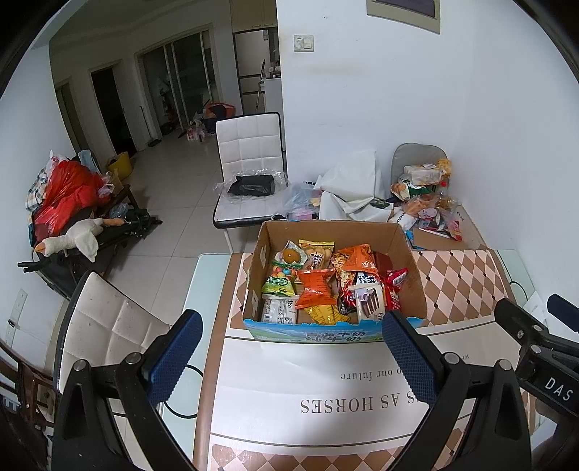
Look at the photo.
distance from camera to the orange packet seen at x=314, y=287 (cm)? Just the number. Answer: 44.1
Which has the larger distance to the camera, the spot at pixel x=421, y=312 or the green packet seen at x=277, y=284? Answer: green packet seen at x=277, y=284
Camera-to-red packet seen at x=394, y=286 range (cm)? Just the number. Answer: 44.9
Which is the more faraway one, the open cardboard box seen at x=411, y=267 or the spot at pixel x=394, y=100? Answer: spot at pixel x=394, y=100
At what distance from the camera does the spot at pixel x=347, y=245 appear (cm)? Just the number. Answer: 55.3
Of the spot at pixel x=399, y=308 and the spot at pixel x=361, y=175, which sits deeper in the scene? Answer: spot at pixel x=361, y=175
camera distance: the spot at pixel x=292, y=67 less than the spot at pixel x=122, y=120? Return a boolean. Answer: true
